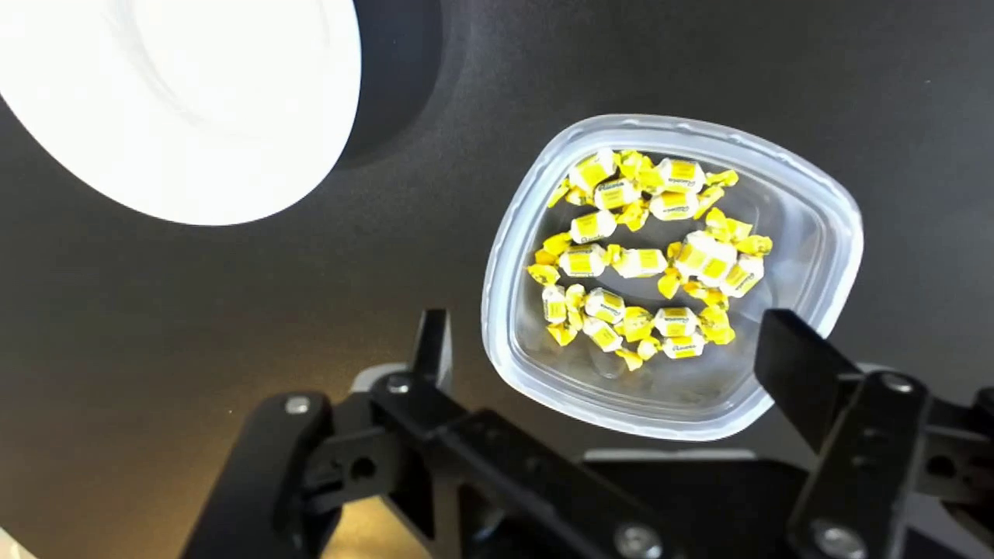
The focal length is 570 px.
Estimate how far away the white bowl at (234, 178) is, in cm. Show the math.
True size ≈ 15.5 cm
Edge pixels: (13, 112), (356, 112)
Apparent size = 356 - 13 = 343 px
Distance from the camera = focal length × true size / apparent size = 570 × 15.5 / 343 = 25.8 cm
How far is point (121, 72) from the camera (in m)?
0.29
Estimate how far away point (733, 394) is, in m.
0.35
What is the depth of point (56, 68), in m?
0.26
